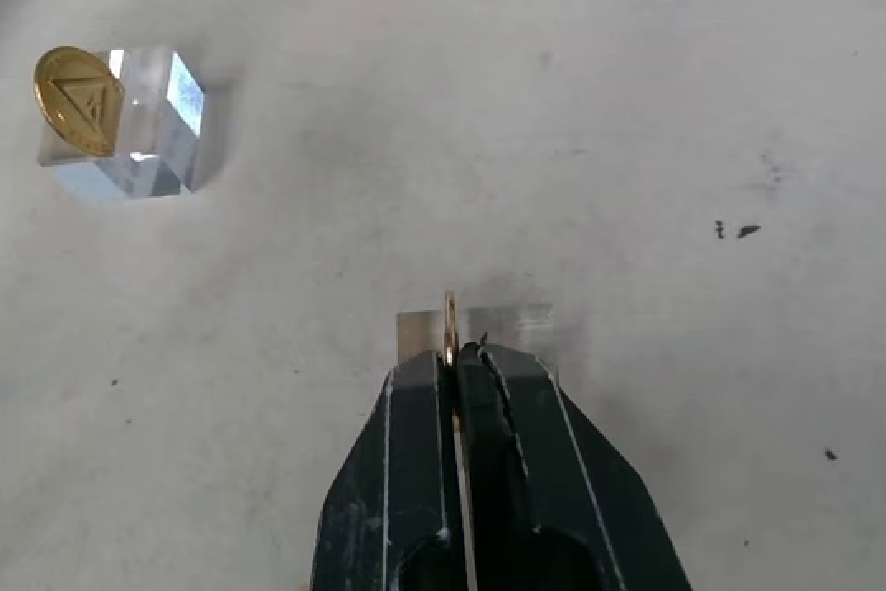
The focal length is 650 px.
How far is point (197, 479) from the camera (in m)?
0.134
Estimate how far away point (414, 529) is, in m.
0.063
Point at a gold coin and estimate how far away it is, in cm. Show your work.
Location: (78, 91)
Edge pixels: (79, 50), (79, 149)
Size in pixels = 149 - 50 = 99 px
Actual size ≈ 2.2 cm
Depth = focal length · actual size / size in pixels = 650 · 2.2 / 99 = 14.4 cm
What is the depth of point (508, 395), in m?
0.078
